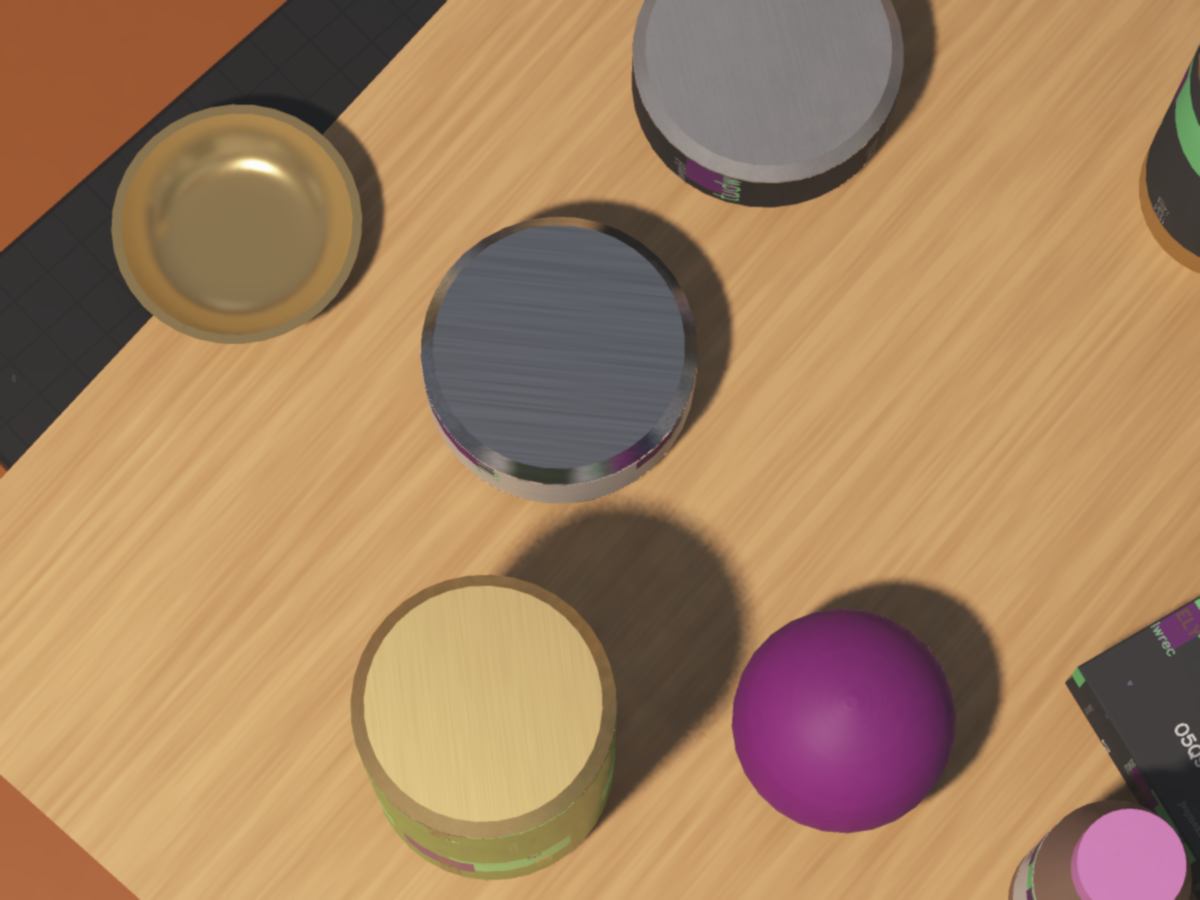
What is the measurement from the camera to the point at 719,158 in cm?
109.0

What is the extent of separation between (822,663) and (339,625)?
160 mm

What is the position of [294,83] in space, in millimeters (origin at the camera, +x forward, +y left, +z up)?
(1132, 98, 118)

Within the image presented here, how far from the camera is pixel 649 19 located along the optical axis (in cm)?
109.9

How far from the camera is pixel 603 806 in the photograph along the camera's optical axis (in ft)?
3.50

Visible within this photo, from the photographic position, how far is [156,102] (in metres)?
1.88

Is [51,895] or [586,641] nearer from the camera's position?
[586,641]

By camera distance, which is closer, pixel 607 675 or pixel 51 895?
pixel 607 675

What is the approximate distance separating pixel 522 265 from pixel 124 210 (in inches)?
5.05

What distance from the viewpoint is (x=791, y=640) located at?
1035 millimetres

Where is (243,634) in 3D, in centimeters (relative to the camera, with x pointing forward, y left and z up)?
(108.9, 11.0, -5.7)

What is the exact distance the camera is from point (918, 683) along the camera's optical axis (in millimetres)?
1027

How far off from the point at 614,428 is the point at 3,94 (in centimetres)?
88.9

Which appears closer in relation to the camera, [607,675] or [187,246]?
[607,675]

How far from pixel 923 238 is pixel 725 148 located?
0.07 m

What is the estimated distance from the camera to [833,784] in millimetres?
1021

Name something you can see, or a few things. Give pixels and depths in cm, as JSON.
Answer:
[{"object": "bowl", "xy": [236, 224], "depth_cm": 111.6}]

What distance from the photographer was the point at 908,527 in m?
1.10
